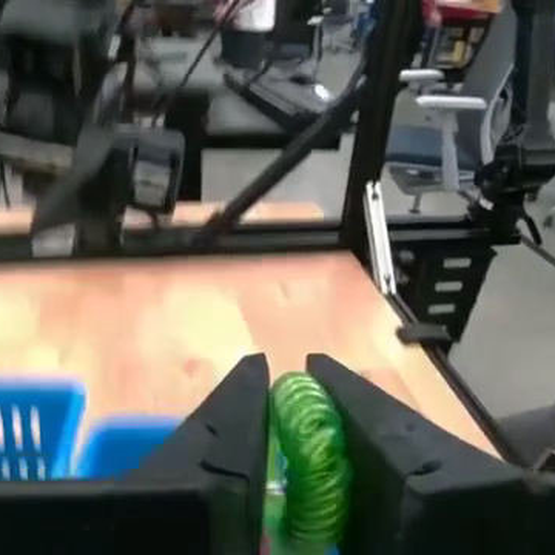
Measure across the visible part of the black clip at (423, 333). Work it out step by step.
Real size ≈ 5.8 cm
Opposite edges: (396, 332), (449, 335)
Size in pixels = √((449 − 396)² + (335 − 332)²) = 53 px
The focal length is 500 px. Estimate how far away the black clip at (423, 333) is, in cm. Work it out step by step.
Distance from the camera = focal length × real size / size in pixels = 500 × 5.8 / 53 = 54.7 cm
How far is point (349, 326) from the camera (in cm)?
57.3
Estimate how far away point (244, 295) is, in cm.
61.3
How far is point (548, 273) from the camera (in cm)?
234.8
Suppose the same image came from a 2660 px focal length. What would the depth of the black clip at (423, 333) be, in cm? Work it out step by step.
Distance from the camera = focal length × real size / size in pixels = 2660 × 5.8 / 53 = 291.1 cm
